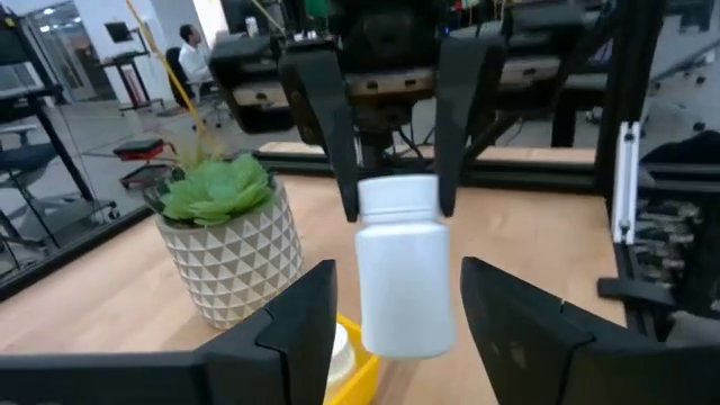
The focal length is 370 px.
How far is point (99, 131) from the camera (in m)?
3.908
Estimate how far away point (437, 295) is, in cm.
14.2
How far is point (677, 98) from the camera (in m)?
3.124
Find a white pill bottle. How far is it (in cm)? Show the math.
Pixel: (405, 282)
Edges: (397, 176), (411, 358)
Apparent size = √((411 − 397)² + (358 − 176)²) = 183 px
Actual size ≈ 7.0 cm
Depth = focal length × actual size / apparent size = 370 × 7.0 / 183 = 14.2 cm
